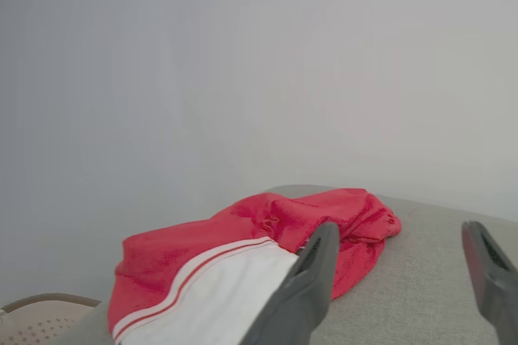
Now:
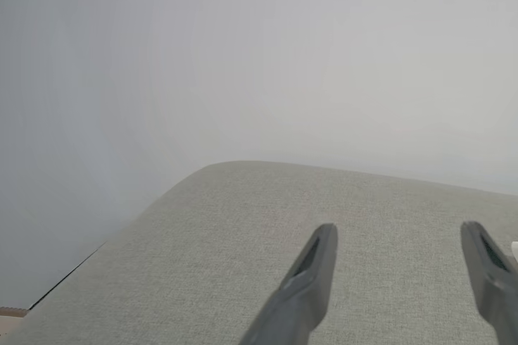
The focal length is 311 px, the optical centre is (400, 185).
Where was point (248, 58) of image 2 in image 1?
[318, 91]
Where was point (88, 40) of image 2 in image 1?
[189, 73]
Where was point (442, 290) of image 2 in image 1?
[488, 325]
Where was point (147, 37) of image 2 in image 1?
[236, 71]
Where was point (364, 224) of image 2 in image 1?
[410, 249]
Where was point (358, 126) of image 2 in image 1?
[413, 157]
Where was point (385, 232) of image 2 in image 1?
[431, 259]
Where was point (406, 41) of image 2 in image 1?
[464, 75]
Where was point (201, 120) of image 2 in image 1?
[272, 145]
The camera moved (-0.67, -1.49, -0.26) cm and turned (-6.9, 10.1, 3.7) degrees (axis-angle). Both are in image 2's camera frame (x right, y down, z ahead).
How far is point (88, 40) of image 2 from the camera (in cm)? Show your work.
Match in image 1: (189, 73)
Lens distortion: too large to triangulate
Depth ≈ 54.4 cm
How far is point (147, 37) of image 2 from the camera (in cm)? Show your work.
Match in image 1: (236, 71)
Lens distortion: too large to triangulate
Depth ≈ 54.7 cm
